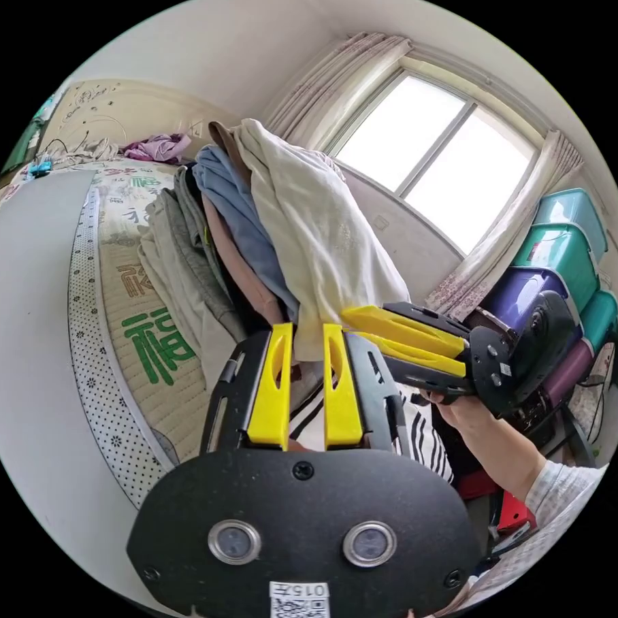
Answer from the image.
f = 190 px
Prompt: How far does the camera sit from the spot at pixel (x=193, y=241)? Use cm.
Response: 23.2

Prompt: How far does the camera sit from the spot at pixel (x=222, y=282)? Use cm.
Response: 21.4

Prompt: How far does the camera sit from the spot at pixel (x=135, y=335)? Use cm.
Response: 16.3

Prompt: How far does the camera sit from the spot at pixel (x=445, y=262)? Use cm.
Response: 113.4

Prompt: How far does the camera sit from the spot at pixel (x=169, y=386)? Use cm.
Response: 15.3

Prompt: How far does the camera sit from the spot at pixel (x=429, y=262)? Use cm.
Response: 119.8

